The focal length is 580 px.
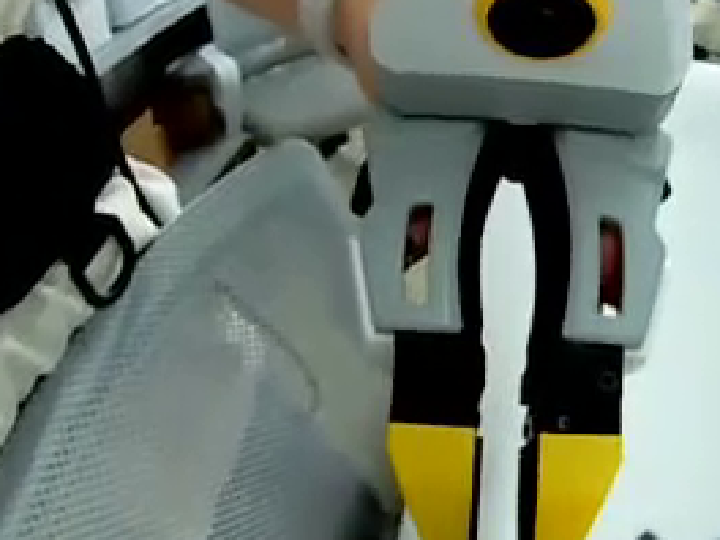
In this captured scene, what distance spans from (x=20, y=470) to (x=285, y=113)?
1.341m

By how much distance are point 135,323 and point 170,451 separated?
5.7 cm

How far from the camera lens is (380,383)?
0.356m

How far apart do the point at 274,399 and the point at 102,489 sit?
0.118 meters

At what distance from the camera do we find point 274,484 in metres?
0.280

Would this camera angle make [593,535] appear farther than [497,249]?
No

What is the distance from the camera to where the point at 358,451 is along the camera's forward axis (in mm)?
330

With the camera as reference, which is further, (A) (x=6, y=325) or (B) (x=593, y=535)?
(B) (x=593, y=535)

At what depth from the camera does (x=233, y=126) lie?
1441mm

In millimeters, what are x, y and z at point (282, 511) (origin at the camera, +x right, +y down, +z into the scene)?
(-44, 120, 276)

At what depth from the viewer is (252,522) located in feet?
0.849

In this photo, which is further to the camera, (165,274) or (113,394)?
(165,274)

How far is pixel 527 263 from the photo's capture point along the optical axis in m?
0.404

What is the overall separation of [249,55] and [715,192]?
4.962 ft

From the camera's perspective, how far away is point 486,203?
6.02 inches

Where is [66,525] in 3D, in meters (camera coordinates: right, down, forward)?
(-0.117, 0.090, 0.185)

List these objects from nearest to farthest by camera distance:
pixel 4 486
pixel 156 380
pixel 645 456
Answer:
1. pixel 4 486
2. pixel 156 380
3. pixel 645 456

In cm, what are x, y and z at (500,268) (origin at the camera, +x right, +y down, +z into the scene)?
(10.0, -0.1, 40.5)

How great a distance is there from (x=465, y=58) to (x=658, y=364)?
27.8 centimetres

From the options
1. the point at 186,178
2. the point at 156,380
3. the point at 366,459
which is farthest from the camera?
the point at 186,178

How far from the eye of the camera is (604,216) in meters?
0.135

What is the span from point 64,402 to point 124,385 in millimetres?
30

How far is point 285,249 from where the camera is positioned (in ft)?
1.007
